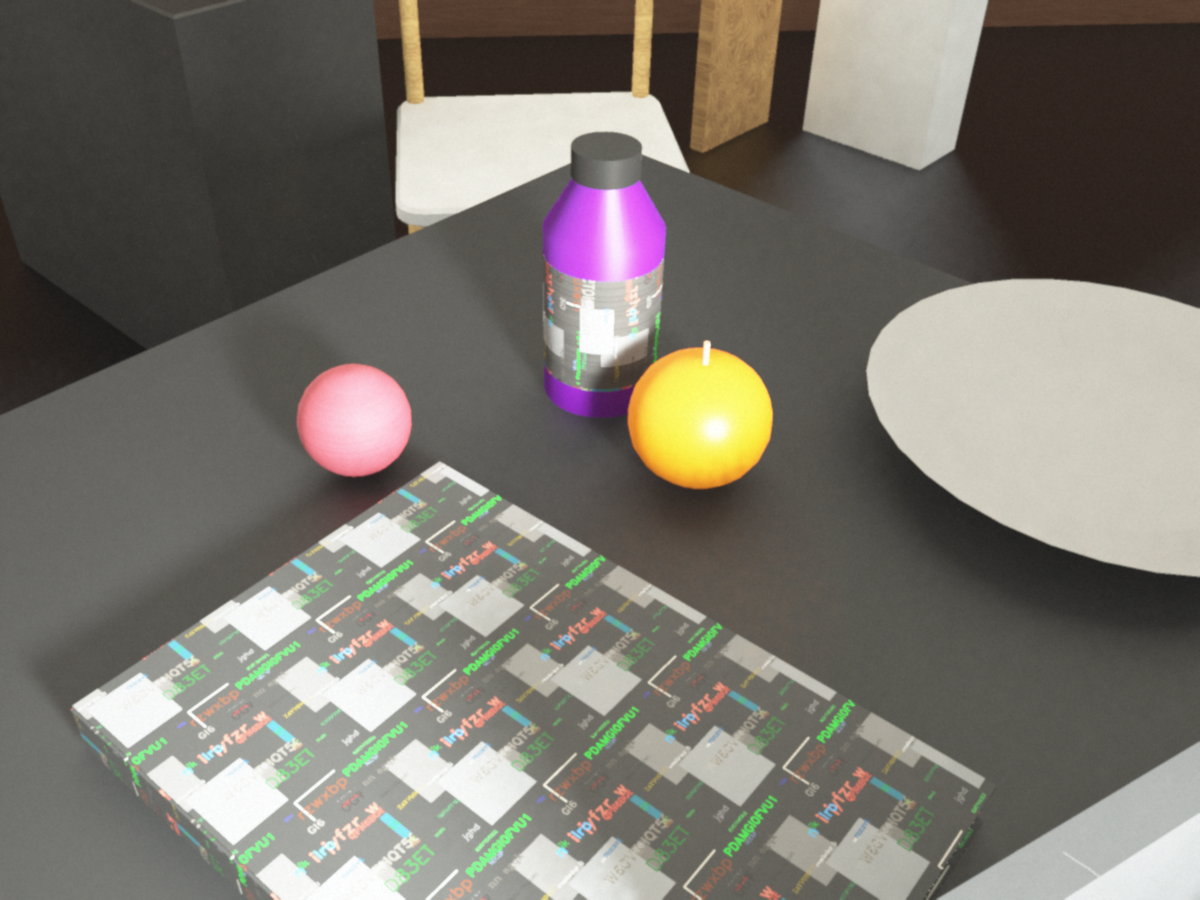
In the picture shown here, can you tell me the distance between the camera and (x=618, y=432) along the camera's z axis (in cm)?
53.1

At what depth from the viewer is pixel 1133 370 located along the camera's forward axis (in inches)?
22.53

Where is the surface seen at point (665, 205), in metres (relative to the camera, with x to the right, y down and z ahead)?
(0.040, -0.150, 0.711)

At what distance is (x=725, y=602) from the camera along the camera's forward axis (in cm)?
44.8

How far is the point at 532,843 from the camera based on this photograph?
342 mm

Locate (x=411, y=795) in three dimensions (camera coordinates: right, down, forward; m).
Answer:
(-0.058, 0.105, 0.354)

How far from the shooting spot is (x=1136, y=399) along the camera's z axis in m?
0.55

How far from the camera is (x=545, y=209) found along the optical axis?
0.70 metres

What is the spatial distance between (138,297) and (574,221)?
1.78m

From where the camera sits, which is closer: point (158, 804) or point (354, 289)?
point (158, 804)

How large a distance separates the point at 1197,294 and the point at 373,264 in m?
2.24

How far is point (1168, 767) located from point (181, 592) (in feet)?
1.13

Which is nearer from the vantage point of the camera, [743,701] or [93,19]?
[743,701]

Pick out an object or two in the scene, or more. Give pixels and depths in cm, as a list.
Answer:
- book [513, 733]: 37.3 cm

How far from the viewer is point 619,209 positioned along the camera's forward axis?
0.48 metres

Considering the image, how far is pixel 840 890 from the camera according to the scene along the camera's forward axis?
332mm

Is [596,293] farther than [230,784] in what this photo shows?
Yes

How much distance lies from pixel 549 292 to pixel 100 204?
1.74 meters
